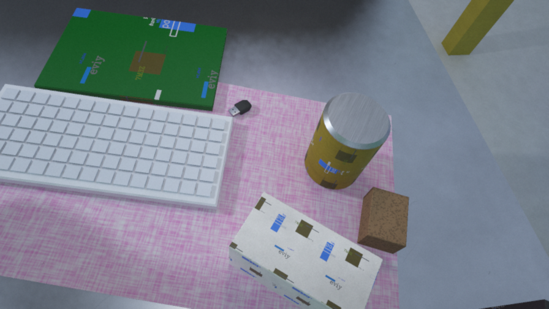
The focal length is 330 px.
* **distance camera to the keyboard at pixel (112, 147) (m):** 0.40
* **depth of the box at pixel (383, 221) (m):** 0.38
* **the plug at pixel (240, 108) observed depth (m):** 0.46
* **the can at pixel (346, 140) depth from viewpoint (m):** 0.34
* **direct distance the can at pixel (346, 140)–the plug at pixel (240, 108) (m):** 0.18
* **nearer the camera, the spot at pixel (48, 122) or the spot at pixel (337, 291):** spot at pixel (337, 291)
